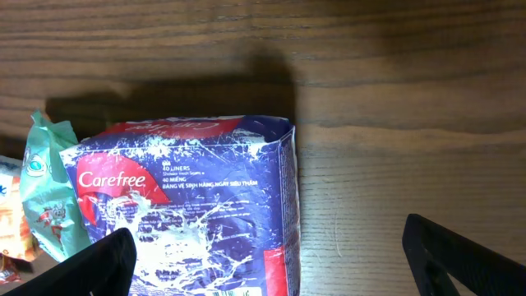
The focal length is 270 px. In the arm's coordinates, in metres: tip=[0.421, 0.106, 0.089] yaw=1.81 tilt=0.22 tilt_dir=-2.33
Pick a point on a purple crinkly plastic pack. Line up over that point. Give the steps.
Purple crinkly plastic pack: pixel (185, 180)
Going straight down, the gripper lands at: (270, 197)
Error right in the picture ≈ -0.043 m
Error up in the picture ≈ 0.008 m
Picture right, in the arm's axes = (cos(yaw), sin(yaw)) = (cos(1.81), sin(1.81)) = (-0.237, 0.972)
Picture up, in the arm's axes = (-sin(yaw), cos(yaw)) = (-0.972, -0.237)
Move = error right × picture right + error up × picture up = -0.043 × (-0.237, 0.972) + 0.008 × (-0.972, -0.237) = (0.002, -0.044) m
Target = tip + move = (0.421, 0.106) + (0.002, -0.044) = (0.423, 0.062) m
Length of the move = √(0.002² + (-0.044)²) = 0.044 m
Lined up before the move (within 0.02 m)? 0.044 ≥ 0.02, so no
